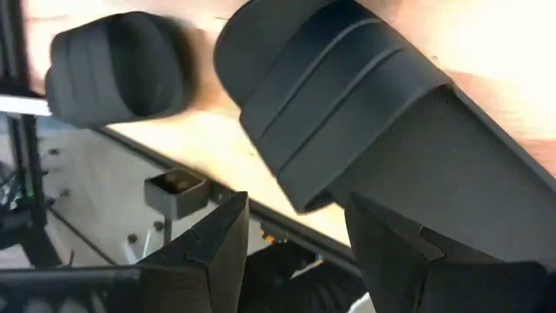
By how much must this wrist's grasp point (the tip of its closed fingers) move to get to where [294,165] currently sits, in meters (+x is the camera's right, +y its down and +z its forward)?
(-0.001, -0.012, 0.046)

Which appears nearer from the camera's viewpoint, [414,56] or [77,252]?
[414,56]

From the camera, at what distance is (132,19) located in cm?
25.5

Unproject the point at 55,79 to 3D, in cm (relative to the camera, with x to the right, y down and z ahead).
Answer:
(-22.5, -7.5, 28.5)

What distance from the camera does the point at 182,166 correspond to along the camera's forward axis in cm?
29.7

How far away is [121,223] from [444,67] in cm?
226.9

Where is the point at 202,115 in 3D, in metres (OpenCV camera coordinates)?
(-0.069, -0.036, 0.267)

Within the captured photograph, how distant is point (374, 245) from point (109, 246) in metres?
2.580

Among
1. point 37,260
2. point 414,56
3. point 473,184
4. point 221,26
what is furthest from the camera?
point 37,260

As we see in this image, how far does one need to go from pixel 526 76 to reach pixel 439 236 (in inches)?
5.38

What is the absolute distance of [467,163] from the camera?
15.2cm

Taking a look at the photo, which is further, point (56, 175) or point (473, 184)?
point (56, 175)

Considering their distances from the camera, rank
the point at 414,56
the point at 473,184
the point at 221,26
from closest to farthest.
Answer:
the point at 414,56 < the point at 473,184 < the point at 221,26

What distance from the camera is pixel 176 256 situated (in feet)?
0.193

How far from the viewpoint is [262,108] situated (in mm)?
168

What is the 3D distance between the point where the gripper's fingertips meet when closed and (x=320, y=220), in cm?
12.6

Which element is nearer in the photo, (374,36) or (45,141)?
(374,36)

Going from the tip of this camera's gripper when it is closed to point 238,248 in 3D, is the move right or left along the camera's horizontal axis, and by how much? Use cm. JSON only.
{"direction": "left", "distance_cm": 2.1}

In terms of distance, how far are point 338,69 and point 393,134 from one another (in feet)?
0.183

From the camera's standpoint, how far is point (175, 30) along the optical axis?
256 mm

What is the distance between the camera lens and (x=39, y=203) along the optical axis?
0.564 m

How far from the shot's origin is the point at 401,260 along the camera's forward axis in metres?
0.069

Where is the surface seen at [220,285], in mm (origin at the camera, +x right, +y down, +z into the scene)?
(-13, 30, 64)

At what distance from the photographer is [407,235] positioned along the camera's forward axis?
0.233 ft

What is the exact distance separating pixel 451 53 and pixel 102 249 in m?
2.738

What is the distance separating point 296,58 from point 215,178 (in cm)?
15.9

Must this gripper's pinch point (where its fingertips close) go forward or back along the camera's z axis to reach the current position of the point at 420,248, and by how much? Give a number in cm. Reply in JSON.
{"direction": "back", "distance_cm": 4.4}
